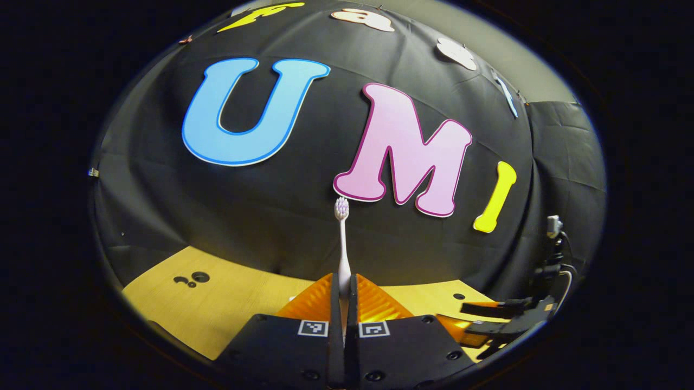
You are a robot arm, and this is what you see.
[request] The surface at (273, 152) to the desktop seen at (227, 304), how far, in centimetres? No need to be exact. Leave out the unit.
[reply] 39
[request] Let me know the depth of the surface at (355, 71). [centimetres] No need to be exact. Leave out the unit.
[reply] 29
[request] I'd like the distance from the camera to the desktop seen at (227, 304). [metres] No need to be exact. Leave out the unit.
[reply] 0.25
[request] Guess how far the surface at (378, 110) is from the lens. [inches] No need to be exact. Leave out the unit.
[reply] 13
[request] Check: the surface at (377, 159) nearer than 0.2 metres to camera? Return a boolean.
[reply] false
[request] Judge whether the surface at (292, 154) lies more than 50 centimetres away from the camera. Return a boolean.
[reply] false
